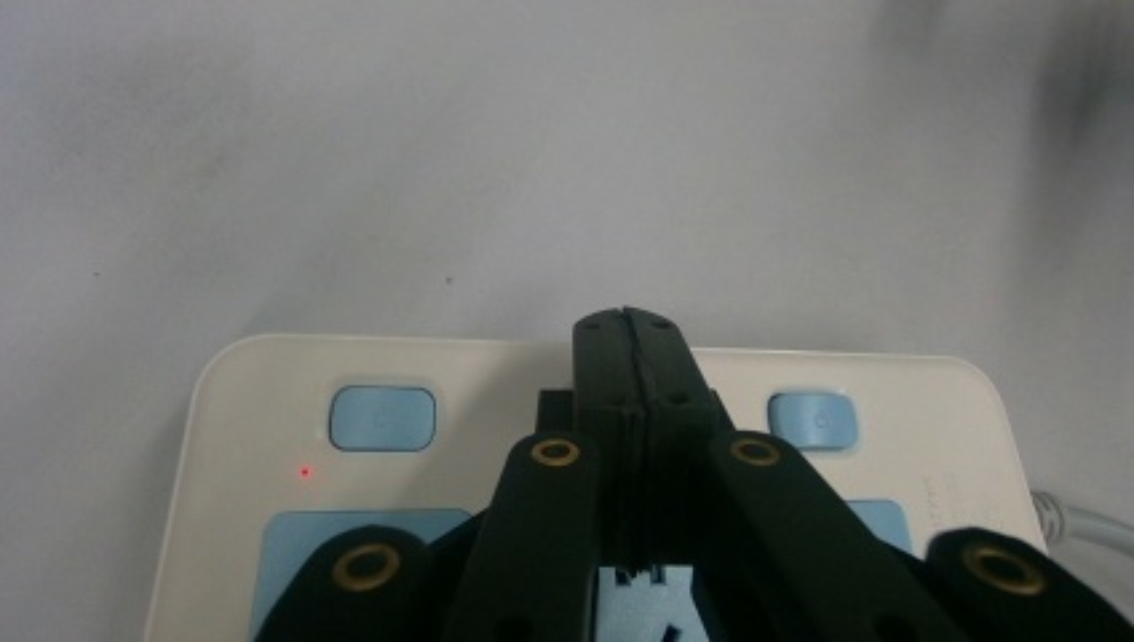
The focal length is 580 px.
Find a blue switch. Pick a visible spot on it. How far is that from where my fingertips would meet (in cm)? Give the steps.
Where the fingertips would meet: pixel (616, 359), depth ≈ 11.4 cm
Blue switch: pixel (814, 421), depth ≈ 11.9 cm
Forward = object depth - fingertip depth = 11.9 - 11.4 = 0.5 cm
Right of the fingertips ≈ 4.1 cm
Down from the fingertips ≈ 1.3 cm
Straight-line distance = sqrt(forward^2 + right^2 + down^2) = sqrt(0.5^2 + 4.1^2 + 1.3^2) = 4.3 cm
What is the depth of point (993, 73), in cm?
21.7
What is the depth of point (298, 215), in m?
0.146
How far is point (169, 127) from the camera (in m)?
0.148
